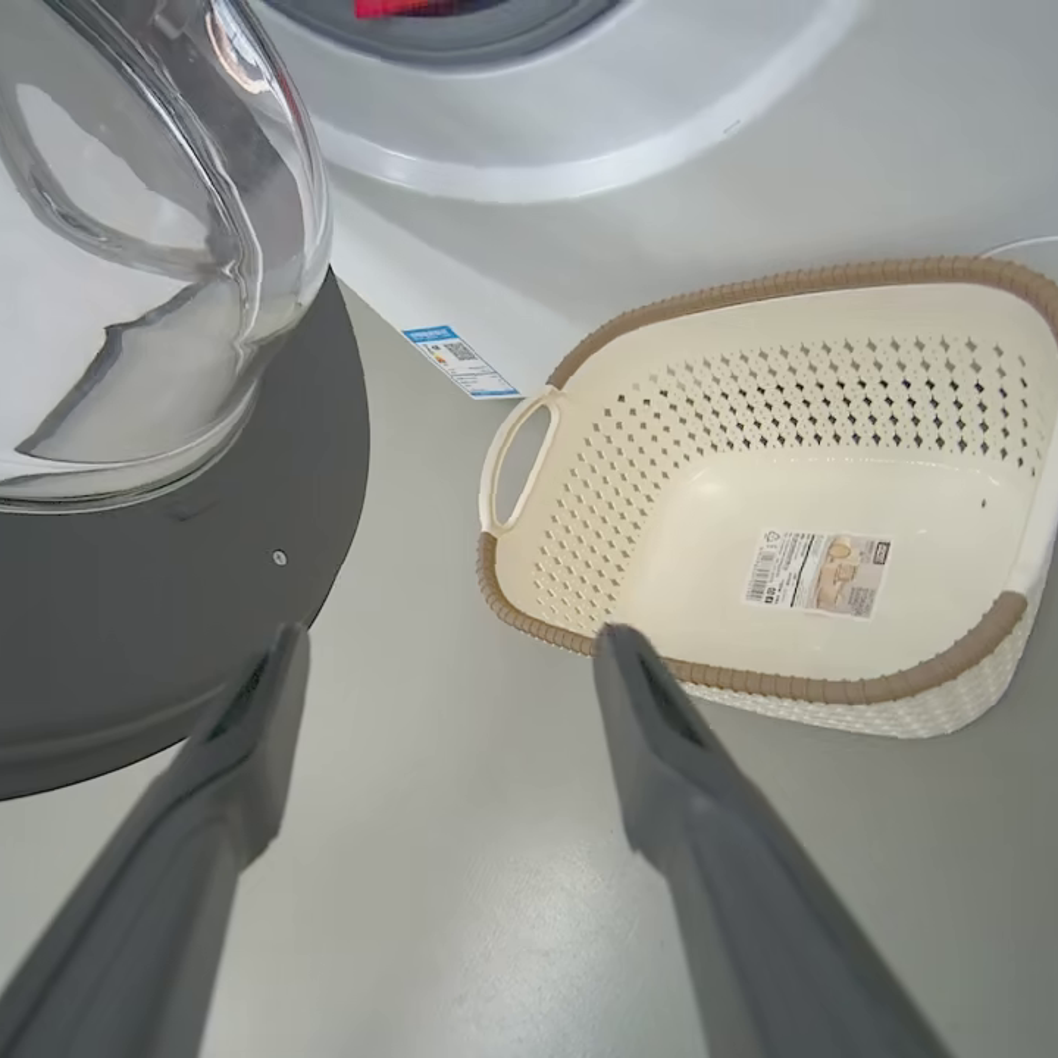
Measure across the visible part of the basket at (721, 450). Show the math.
Physical size ≈ 30.3 cm
Endpoints: (520, 405), (1055, 526)
Size in pixels = √((1055 - 520)² + (526 - 405)²) = 549 px
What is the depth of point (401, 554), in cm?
77.1
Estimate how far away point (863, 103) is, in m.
0.303
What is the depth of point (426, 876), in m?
0.577
